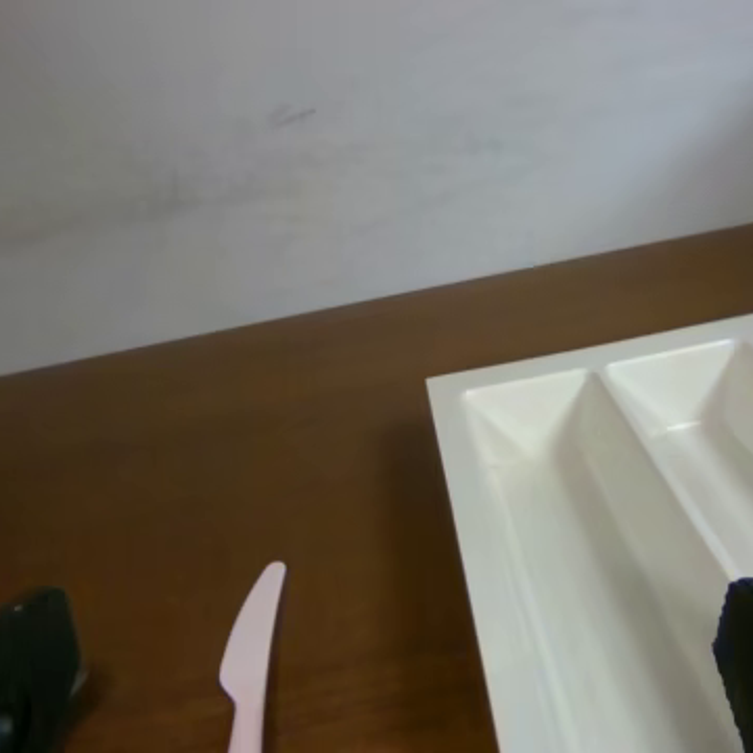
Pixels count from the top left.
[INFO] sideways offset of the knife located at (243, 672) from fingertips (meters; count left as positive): 0.069
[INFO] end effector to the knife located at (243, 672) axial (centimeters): 14.0
